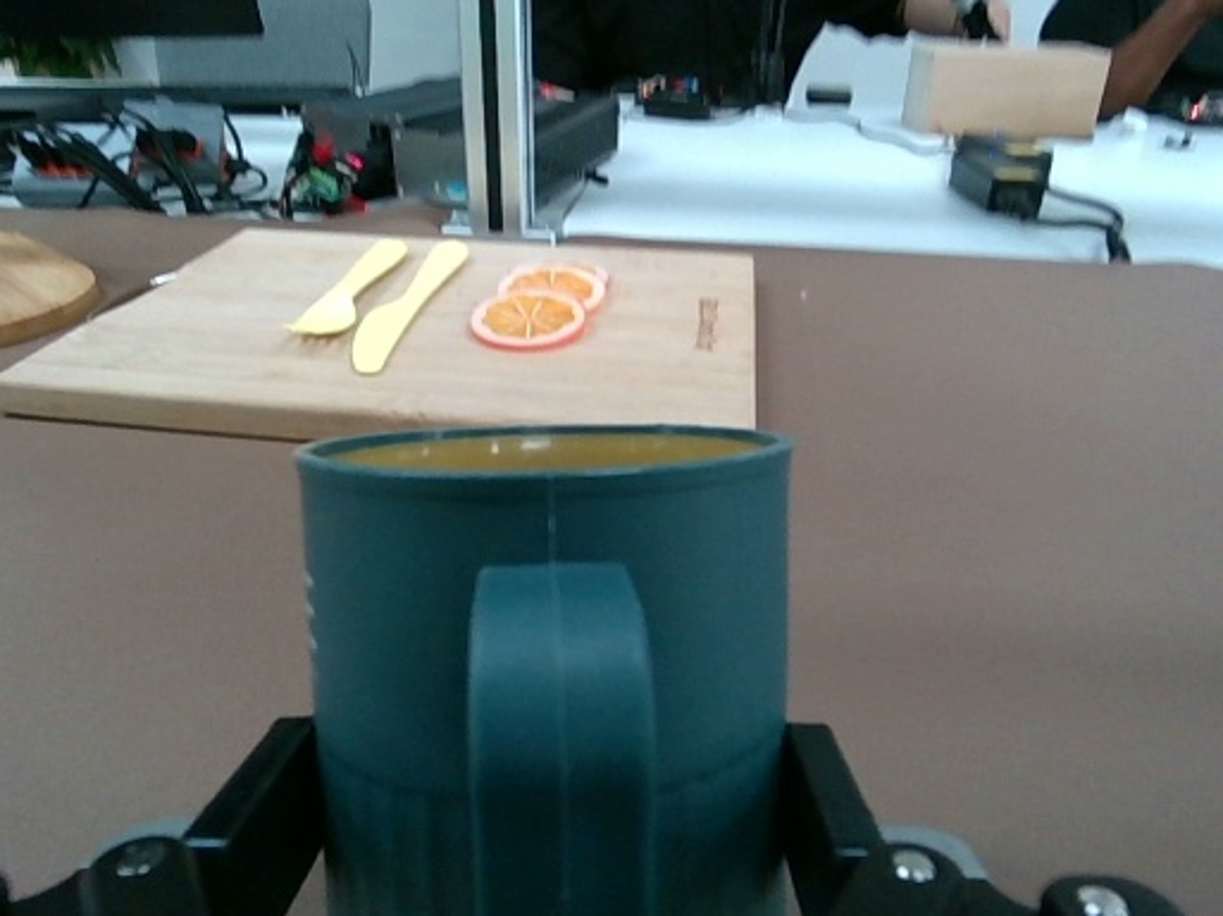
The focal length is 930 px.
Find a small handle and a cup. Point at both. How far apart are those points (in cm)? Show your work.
Small handle: at (563, 704), depth: about 9.2 cm
Cup: at (547, 607), depth: about 9.9 cm
Offset across the image: about 0.9 cm
Depth offset = 9.9 - 9.2 = 0.7 cm
Total distance = sqrt(offset across the image^2 + depth offset^2) = sqrt(0.9^2 + 0.7^2) = 1.1 cm
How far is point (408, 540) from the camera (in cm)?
10.7
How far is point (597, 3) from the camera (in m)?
1.36
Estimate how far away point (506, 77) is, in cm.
58.6
